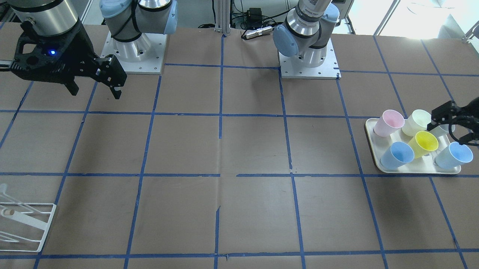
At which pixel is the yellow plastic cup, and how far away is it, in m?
(425, 142), 0.894 m
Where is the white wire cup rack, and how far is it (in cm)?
(9, 213), 59.9 cm
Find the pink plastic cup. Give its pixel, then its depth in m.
(391, 120), 0.937 m
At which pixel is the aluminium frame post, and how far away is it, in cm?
(222, 25), 116.0 cm
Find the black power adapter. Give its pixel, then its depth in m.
(255, 12), 2.284 m
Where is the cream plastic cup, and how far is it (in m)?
(413, 124), 0.908 m
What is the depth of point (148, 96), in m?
0.996
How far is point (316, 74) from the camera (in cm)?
108.5
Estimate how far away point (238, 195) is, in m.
0.825
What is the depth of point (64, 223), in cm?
75.5
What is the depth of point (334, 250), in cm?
75.6
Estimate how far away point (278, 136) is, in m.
0.940
